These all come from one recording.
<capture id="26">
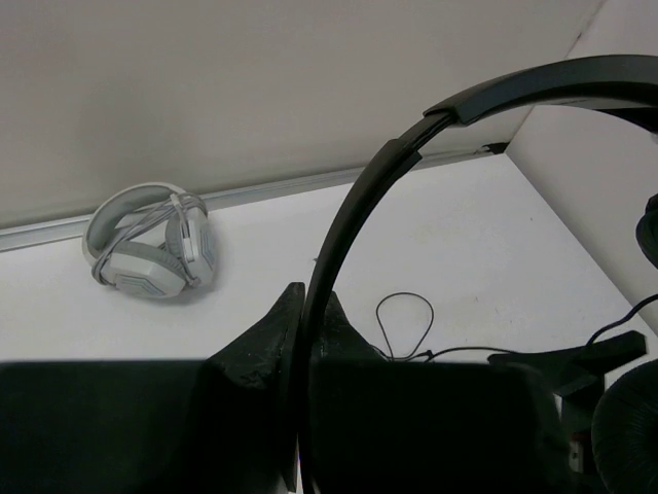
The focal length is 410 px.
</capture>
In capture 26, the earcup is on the right.
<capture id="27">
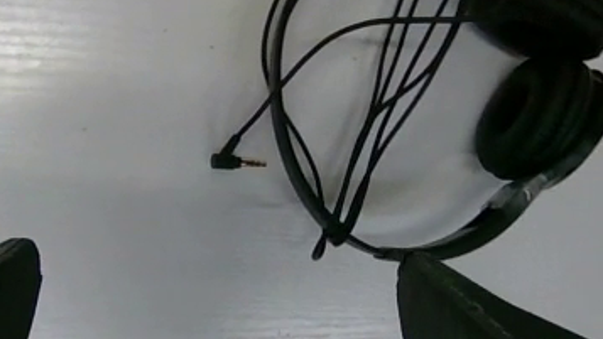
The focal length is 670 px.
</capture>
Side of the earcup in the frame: right.
